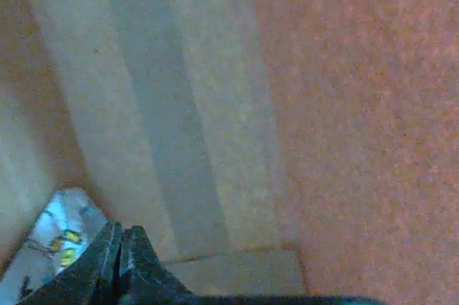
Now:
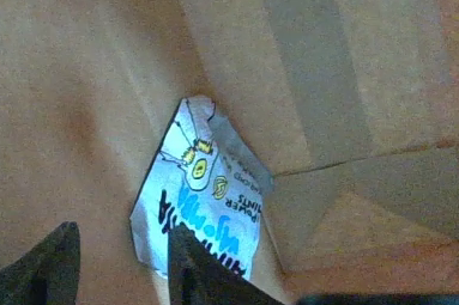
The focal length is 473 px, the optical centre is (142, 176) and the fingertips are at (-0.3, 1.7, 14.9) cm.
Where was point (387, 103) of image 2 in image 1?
[241, 207]
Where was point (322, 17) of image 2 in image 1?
[188, 128]
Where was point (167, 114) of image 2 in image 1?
[39, 203]
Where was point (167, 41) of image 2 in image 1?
[48, 136]
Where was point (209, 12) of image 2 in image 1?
[90, 114]
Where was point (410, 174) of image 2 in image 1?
[261, 270]
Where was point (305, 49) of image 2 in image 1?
[173, 154]
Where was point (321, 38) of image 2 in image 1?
[187, 146]
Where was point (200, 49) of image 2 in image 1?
[81, 146]
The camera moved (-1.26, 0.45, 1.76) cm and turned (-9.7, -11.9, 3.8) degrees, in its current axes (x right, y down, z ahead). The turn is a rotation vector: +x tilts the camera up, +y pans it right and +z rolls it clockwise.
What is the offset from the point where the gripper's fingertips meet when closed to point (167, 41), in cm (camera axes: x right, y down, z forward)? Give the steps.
In image 1: (48, 136)
Lens distortion: small
With the camera's turn undone = (48, 136) rotated by (9.7, 11.9, -3.8) degrees = (141, 58)
Parallax in x = 141 − 167 = -26 px
Pixels from centre = 141 − 142 = -1 px
Depth = (focal length × move right − pixels from centre × move ahead) / parallax = (473 × (-1.26) − (-1) × 1.76) / (-26) = (-595.98 − (-1.76)) / (-26) = -594.22 / (-26) = 22.9 cm
Right of the camera = (x − centre x) × depth / focal length = (167 − 142) × 22.9 / 473 = 1.2 cm
Down from the camera = (y − centre y) × depth / focal length = (41 − 176) × 22.9 / 473 = -6.5 cm
From the fingertips = (right, down, depth) − fingertips = (1.2, -6.5, 22.9) − (-0.3, 1.7, 14.9) = (1.5, -8.2, 8.0) cm
Is that point where the fingertips would close? no
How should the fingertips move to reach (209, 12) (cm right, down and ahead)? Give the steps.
In image 1: (90, 114)
Lens distortion: small
With the camera's turn undone = (90, 114) rotated by (9.7, 11.9, -3.8) degrees = (182, 30)
Parallax in x = 182 − 209 = -27 px
Pixels from centre = 182 − 142 = 40 px
Depth = (focal length × move right − pixels from centre × move ahead) / parallax = (473 × (-1.26) − 40 × 1.76) / (-27) = (-595.98 − 70.4) / (-27) = -666.38 / (-27) = 24.7 cm
Right of the camera = (x − centre x) × depth / focal length = (209 − 142) × 24.7 / 473 = 3.5 cm
Down from the camera = (y − centre y) × depth / focal length = (12 − 176) × 24.7 / 473 = -8.6 cm
From the fingertips = (right, down, depth) − fingertips = (3.5, -8.6, 24.7) − (-0.3, 1.7, 14.9) = (3.8, -10.3, 9.8) cm
Is that point where the fingertips would close? no
